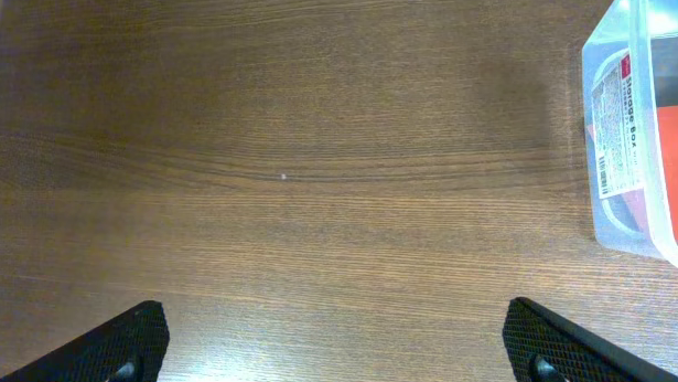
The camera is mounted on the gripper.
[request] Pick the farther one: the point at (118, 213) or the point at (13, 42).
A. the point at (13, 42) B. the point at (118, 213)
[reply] A.
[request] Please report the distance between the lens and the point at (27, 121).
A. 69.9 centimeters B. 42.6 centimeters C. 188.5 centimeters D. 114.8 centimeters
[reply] B.
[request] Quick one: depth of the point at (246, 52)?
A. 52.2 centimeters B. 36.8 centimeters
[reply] B.
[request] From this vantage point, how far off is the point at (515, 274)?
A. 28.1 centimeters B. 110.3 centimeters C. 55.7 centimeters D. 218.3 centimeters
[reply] A.
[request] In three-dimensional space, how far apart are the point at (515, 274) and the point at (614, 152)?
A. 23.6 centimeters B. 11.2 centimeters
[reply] B.
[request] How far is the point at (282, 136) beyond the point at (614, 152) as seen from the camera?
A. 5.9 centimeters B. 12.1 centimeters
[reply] B.
